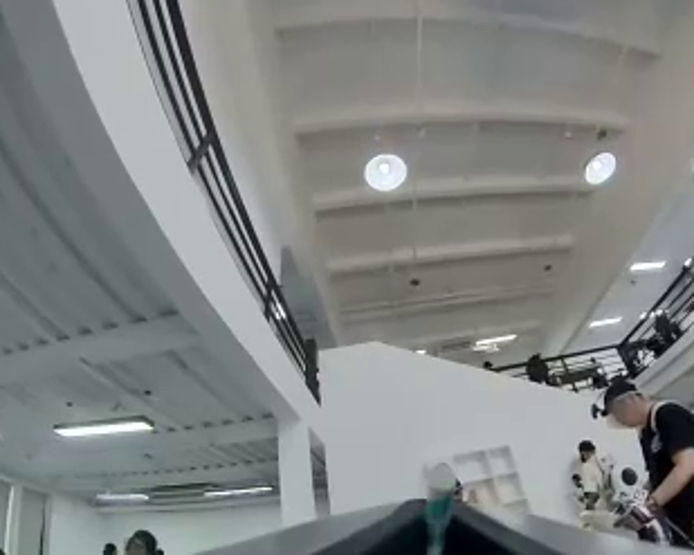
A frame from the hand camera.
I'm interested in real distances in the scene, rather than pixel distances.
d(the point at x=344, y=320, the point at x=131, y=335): 6.67 m
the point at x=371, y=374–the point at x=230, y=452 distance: 2.51 m
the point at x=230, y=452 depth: 4.74 m
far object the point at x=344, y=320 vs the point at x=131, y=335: the point at x=344, y=320
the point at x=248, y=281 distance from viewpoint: 3.19 m
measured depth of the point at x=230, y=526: 5.47 m
